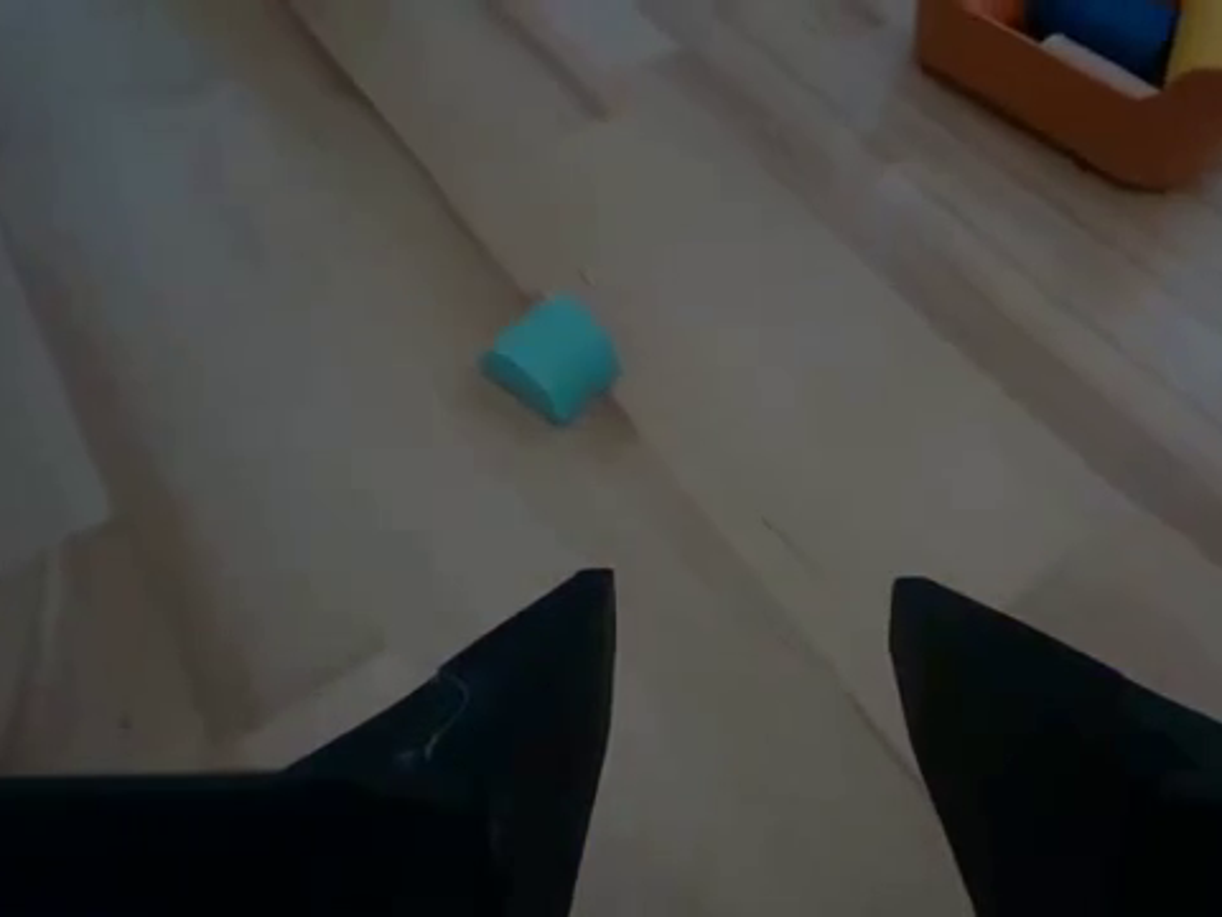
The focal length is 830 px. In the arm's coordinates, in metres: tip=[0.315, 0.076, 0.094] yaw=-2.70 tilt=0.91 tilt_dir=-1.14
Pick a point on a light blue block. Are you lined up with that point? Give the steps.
Light blue block: at (551, 360)
Spot straight below the gripper: (721, 776)
Gap right in the picture ≈ -0.051 m
Gap up in the picture ≈ 0.117 m
Picture right, in the arm's axes = (cos(yaw), sin(yaw)) = (cos(-2.70), sin(-2.70)) = (-0.904, -0.427)
Picture up, in the arm's axes = (-sin(yaw), cos(yaw)) = (0.427, -0.904)
Move = gap right × picture right + gap up × picture up = -0.051 × (-0.904, -0.427) + 0.117 × (0.427, -0.904) = (0.096, -0.084) m
Goal = tip + move = (0.315, 0.076) + (0.096, -0.084) = (0.411, -0.008) m
Distance to move = √(0.096² + (-0.084)²) = 0.128 m
Lined up (within 0.02 m)? 0.128 ≥ 0.02, so no
